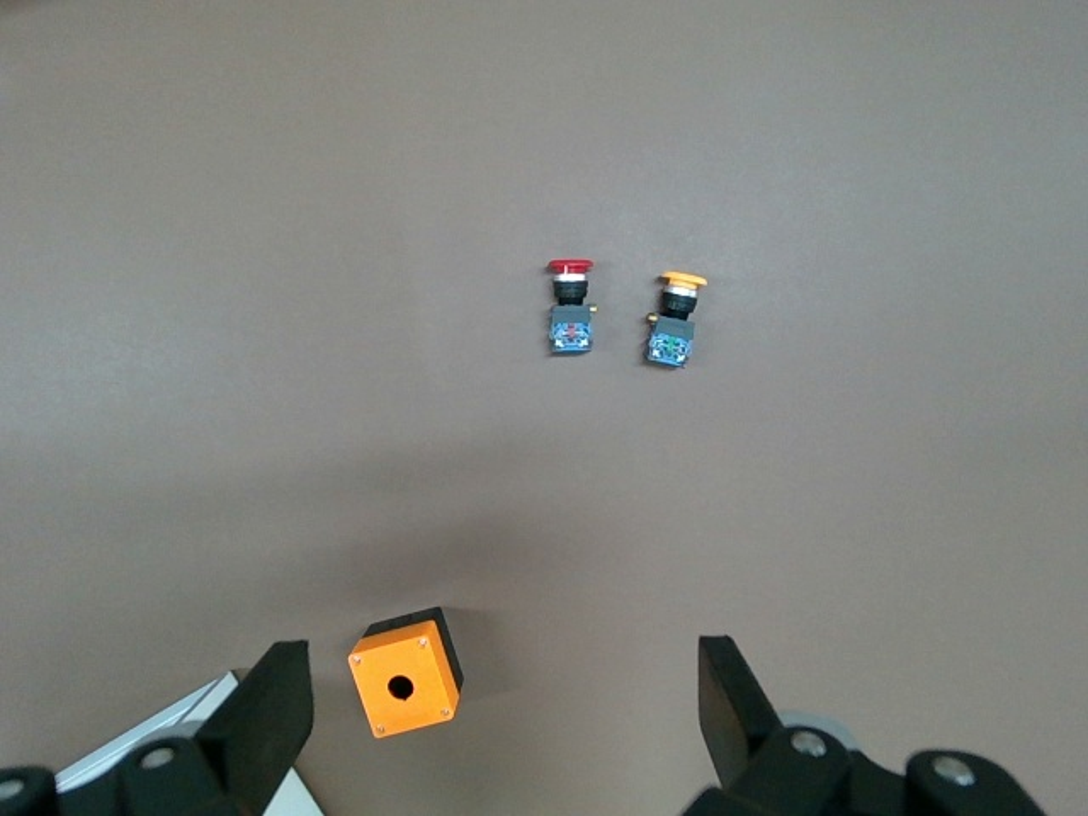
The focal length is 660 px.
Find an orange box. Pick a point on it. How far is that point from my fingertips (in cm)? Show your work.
Where the fingertips would meet: at (504, 650), depth ≈ 16.4 cm
Orange box: at (405, 670), depth ≈ 54.8 cm
Ahead = object depth - fingertip depth = 54.8 - 16.4 = 38.4 cm
Right of the fingertips ≈ -10.8 cm
Down from the fingertips ≈ 15.8 cm
Total distance = √(ahead² + right² + down²) = √(38.4² + (-10.8)² + 15.8²) = 42.9 cm
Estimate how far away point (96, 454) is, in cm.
60.0
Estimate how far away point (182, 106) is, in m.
0.566
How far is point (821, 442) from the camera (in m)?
0.580
